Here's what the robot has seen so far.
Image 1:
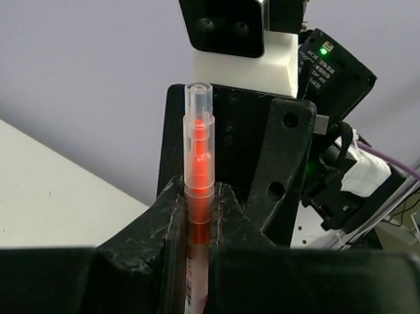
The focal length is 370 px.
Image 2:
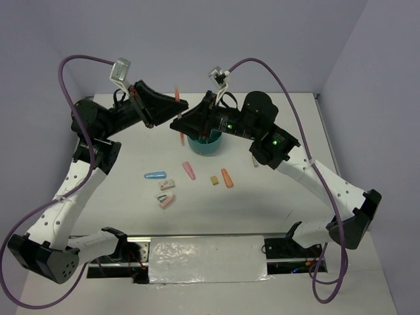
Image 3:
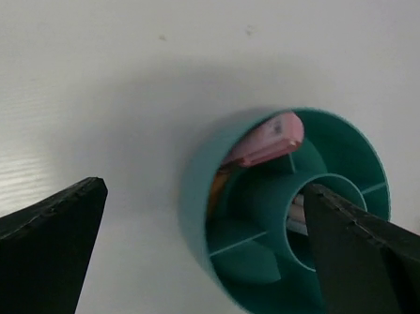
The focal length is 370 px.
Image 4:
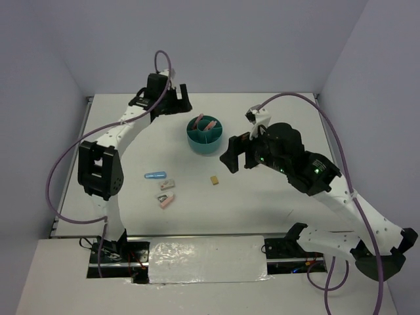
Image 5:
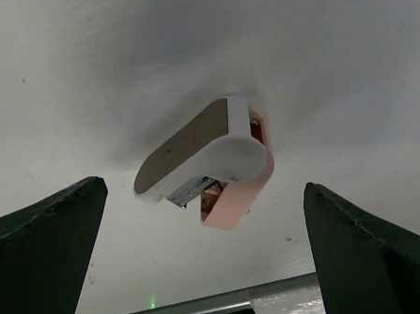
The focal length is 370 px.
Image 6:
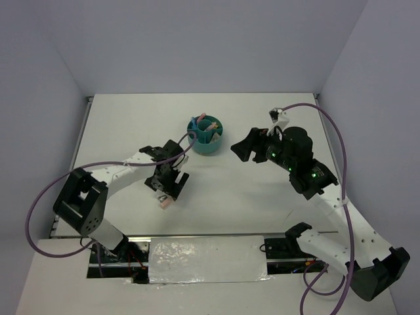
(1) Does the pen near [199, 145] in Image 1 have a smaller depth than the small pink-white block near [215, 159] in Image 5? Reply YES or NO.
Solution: YES.
